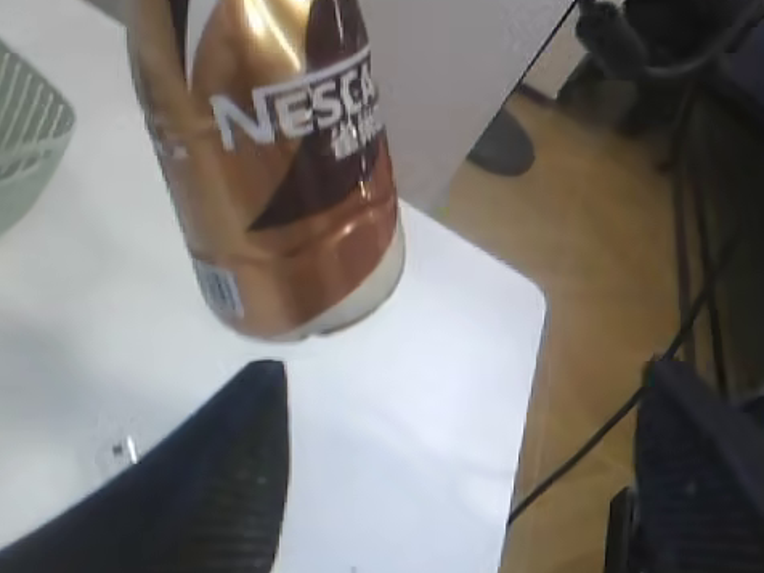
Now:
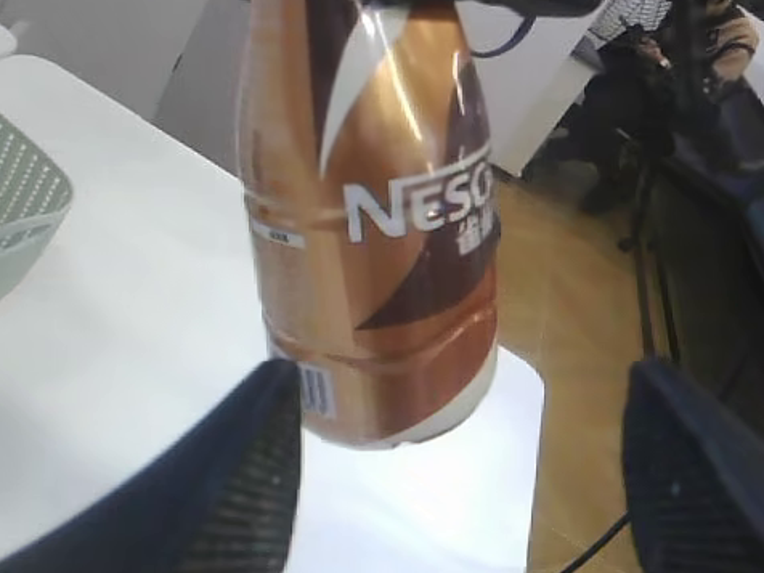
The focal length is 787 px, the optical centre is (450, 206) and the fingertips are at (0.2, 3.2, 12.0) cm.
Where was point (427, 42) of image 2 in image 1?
out of view
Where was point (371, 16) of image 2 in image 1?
out of view
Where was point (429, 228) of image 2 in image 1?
[298, 134]
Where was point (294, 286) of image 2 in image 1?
[190, 195]
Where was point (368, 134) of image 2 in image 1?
[225, 47]
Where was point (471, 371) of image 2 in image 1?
[368, 266]
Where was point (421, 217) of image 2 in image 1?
[288, 124]
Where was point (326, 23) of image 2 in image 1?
out of view
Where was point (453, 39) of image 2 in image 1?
out of view
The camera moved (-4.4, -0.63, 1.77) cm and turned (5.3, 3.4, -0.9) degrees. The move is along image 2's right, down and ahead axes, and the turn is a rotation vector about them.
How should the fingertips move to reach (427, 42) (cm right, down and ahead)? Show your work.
In image 1: out of view, so can't triangulate
Estimated depth ≈ 16.9 cm
Right of the camera = (x − centre x) × depth ÷ focal length = (427 − 450) × 16.9 ÷ 787 = -0.5 cm
Down from the camera = (y − centre y) × depth ÷ focal length = (42 − 206) × 16.9 ÷ 787 = -3.5 cm
From the fingertips = (right, down, depth) − fingertips = (-0.5, -3.5, 16.9) − (0.2, 3.2, 12.0) = (-0.7, -6.7, 4.9) cm
Would the fingertips close on that exact spot? no
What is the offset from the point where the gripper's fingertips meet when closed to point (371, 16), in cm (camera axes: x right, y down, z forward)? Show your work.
In image 1: out of view, so can't triangulate
Estimated depth ≈ 16.1 cm
Right of the camera = (x − centre x) × depth ÷ focal length = (371 − 450) × 16.1 ÷ 787 = -1.6 cm
Down from the camera = (y − centre y) × depth ÷ focal length = (16 − 206) × 16.1 ÷ 787 = -3.9 cm
From the fingertips = (right, down, depth) − fingertips = (-1.6, -3.9, 16.1) − (0.2, 3.2, 12.0) = (-1.8, -7.1, 4.1) cm
Would the fingertips close on that exact spot? no
